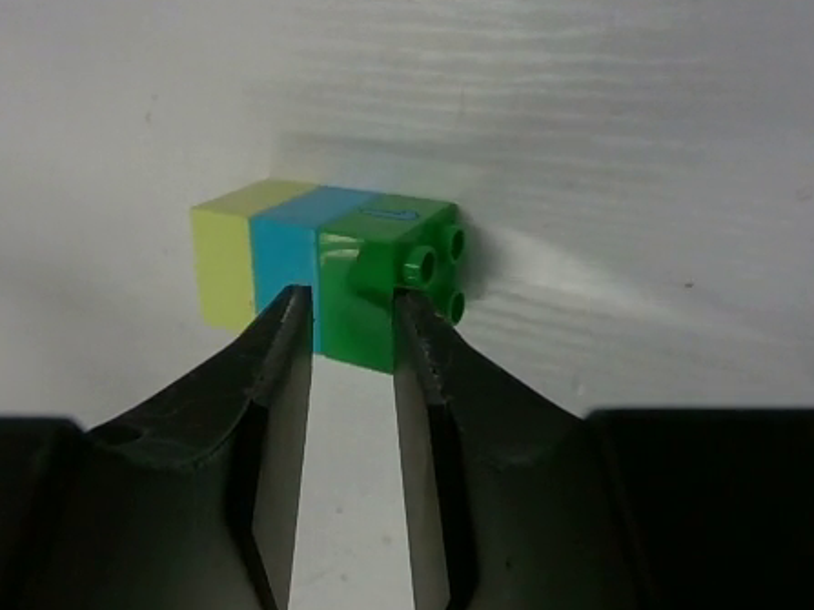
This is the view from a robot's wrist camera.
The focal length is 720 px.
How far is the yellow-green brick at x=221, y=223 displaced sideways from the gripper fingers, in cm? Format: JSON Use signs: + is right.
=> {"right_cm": -3.2}
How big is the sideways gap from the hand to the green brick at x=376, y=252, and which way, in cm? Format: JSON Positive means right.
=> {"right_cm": 0.5}
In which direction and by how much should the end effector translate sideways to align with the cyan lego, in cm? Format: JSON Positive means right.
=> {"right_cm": -1.5}
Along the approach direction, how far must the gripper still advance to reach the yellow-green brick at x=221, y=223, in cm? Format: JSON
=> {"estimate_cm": 2.9}
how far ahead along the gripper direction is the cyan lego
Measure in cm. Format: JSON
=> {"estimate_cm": 1.6}
